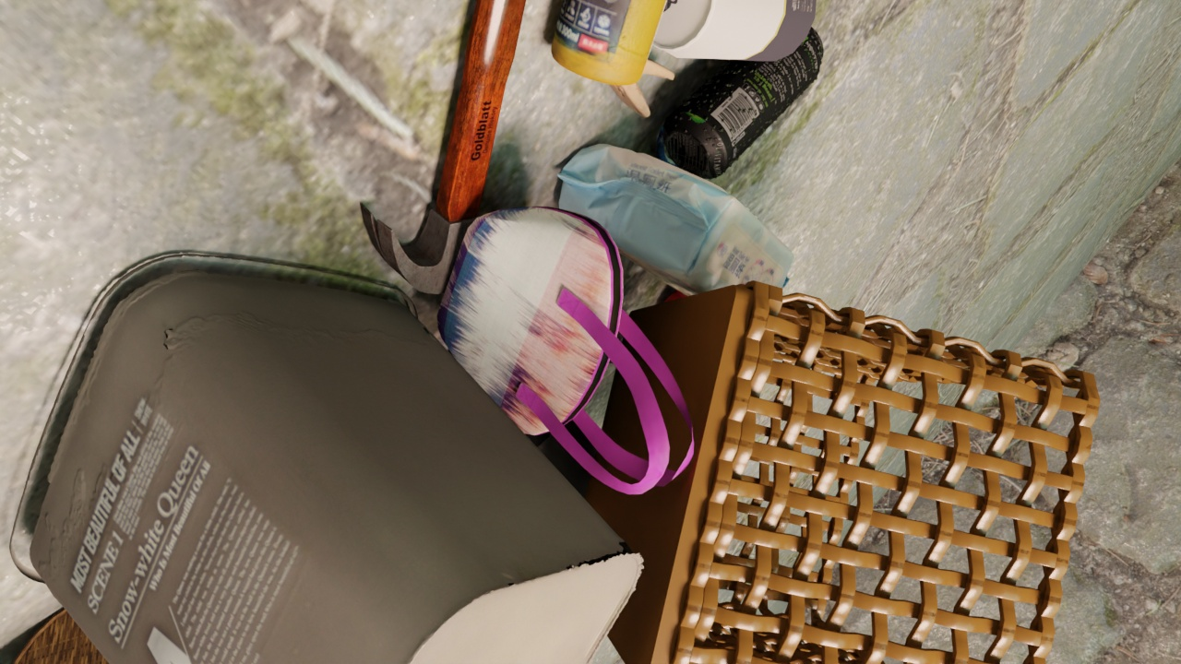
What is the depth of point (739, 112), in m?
0.56
